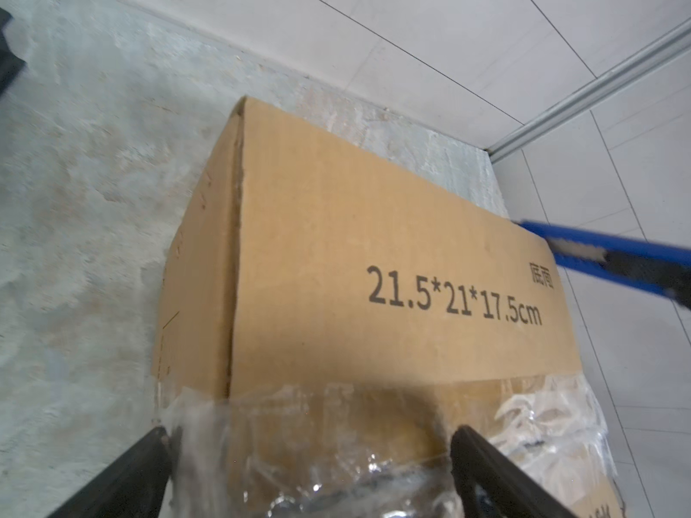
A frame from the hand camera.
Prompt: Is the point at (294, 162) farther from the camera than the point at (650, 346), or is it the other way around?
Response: The point at (650, 346)

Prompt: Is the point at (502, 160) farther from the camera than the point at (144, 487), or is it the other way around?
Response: The point at (502, 160)

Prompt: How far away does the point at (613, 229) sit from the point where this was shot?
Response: 63.4 cm

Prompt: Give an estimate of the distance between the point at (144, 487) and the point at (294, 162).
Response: 9.7 cm

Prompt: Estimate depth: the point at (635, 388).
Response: 60.7 cm

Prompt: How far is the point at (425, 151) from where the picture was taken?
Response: 55.4 cm

